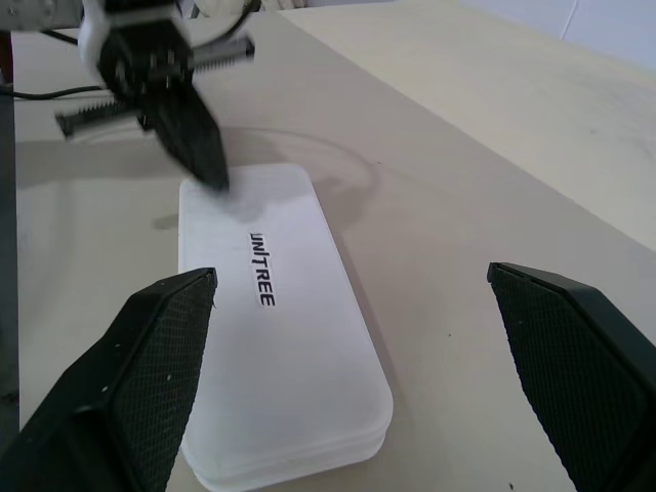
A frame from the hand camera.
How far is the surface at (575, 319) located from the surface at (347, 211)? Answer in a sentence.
The surface at (575, 319) and the surface at (347, 211) are 20.8cm apart.
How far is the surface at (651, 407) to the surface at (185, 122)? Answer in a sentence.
The surface at (651, 407) and the surface at (185, 122) sit about 22.9cm from each other.
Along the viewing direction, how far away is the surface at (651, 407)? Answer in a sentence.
In this image, the depth of the surface at (651, 407) is roughly 5.6cm.
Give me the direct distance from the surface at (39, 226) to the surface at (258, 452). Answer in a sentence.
A straight line from the surface at (39, 226) to the surface at (258, 452) would be 21.1cm long.
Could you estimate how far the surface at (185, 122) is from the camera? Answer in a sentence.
The range from the camera to the surface at (185, 122) is 22.6cm.
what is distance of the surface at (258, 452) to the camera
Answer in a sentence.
Along the camera's viewing axis, the surface at (258, 452) is 14.6cm out.
